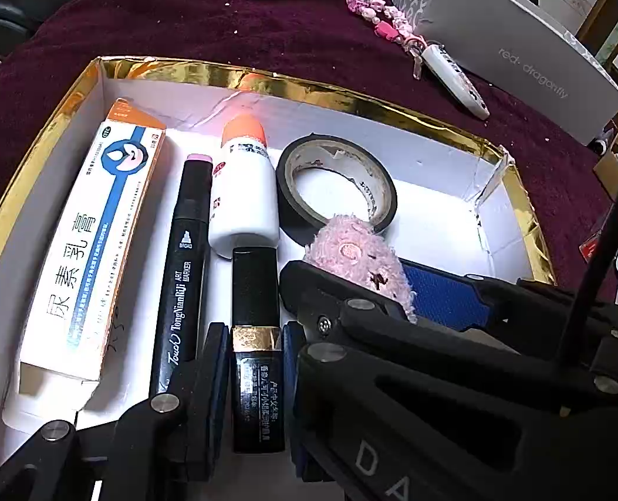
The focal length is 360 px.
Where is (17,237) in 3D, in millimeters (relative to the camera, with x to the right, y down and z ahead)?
(-98, -4, 93)

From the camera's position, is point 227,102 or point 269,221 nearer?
point 269,221

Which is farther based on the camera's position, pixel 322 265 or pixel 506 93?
pixel 506 93

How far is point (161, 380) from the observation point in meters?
0.100

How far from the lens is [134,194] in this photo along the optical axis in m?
0.123

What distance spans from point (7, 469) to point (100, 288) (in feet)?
0.231

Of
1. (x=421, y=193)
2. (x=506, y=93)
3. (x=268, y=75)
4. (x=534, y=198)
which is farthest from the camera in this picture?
(x=506, y=93)

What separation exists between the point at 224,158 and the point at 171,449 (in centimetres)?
11.0

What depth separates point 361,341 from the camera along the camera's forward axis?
0.250 feet

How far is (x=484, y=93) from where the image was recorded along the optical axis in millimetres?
303

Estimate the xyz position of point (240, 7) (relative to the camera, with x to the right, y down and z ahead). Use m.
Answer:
(-0.051, -0.208, 0.252)

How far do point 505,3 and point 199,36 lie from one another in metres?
0.276

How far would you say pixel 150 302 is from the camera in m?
0.124

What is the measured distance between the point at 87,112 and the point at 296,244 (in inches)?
4.34

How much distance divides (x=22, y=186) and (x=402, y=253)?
165mm

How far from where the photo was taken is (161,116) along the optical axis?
0.157 metres

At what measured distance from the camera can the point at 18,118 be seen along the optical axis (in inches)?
5.38

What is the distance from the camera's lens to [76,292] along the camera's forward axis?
0.099 m

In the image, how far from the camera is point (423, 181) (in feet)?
0.651

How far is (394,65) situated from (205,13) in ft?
0.529

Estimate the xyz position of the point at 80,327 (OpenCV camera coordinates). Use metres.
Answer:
(-0.071, 0.025, 0.095)

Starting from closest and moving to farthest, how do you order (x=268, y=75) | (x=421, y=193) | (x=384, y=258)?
(x=384, y=258), (x=268, y=75), (x=421, y=193)
